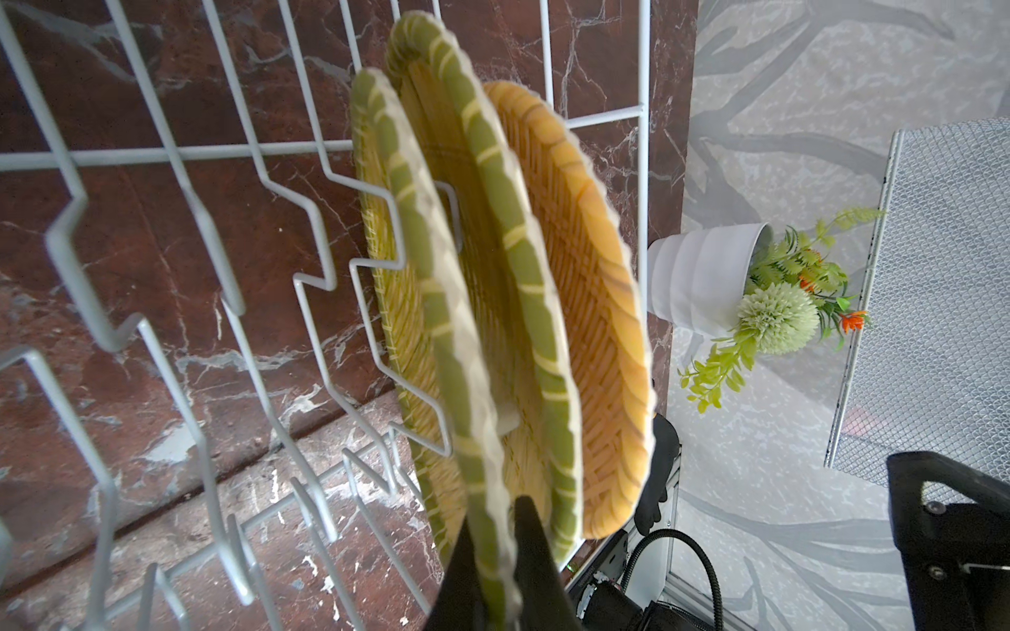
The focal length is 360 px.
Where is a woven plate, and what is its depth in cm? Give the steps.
Pixel: (587, 251)
Edge pixels: (541, 100), (633, 510)
Size in pixels = √((633 - 541)² + (510 - 100)²) = 420 px
True size ≈ 11.2 cm
Distance = focal length × true size / size in pixels = 360 × 11.2 / 420 = 9.6 cm
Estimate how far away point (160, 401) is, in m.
0.151
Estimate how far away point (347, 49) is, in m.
0.179
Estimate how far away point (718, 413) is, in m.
0.605
